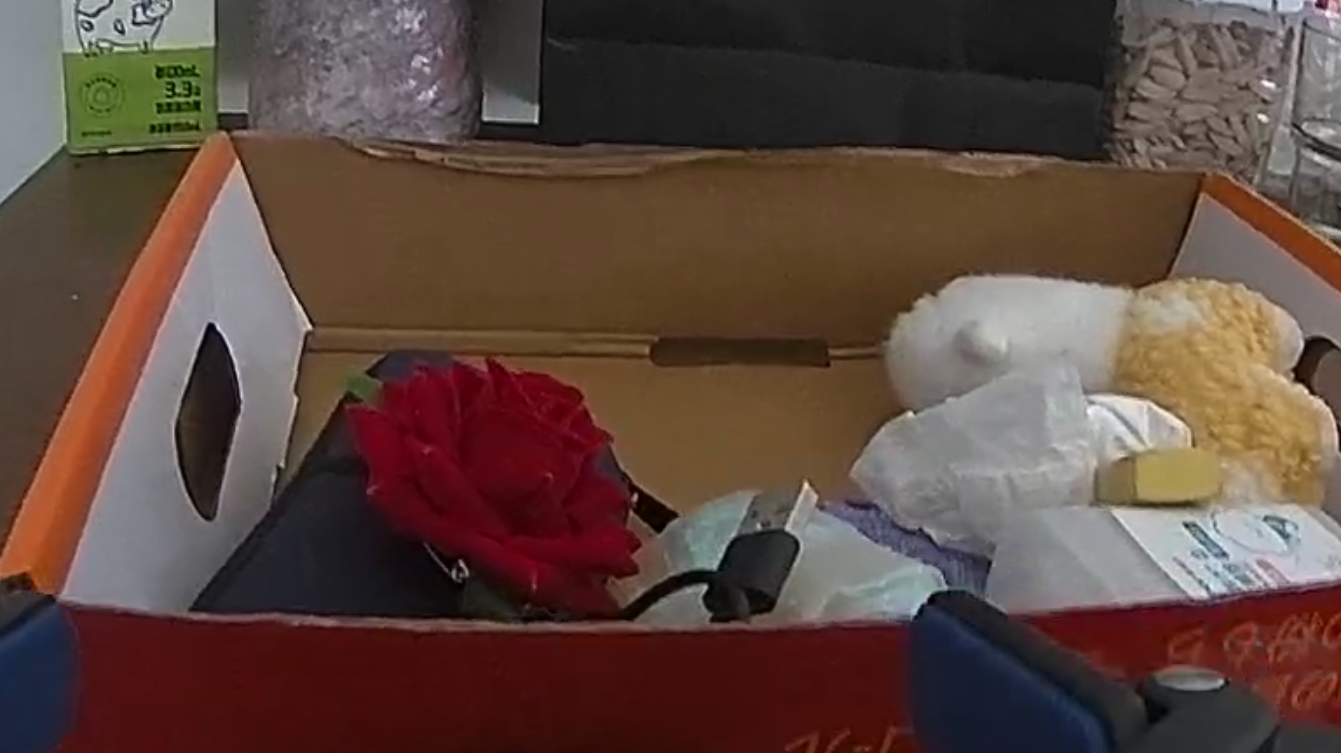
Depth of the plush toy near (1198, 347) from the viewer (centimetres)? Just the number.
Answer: 30.0
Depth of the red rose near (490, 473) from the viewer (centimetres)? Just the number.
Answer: 22.5
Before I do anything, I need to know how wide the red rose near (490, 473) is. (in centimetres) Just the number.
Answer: 5.5
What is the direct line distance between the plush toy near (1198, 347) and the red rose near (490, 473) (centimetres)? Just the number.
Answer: 19.7
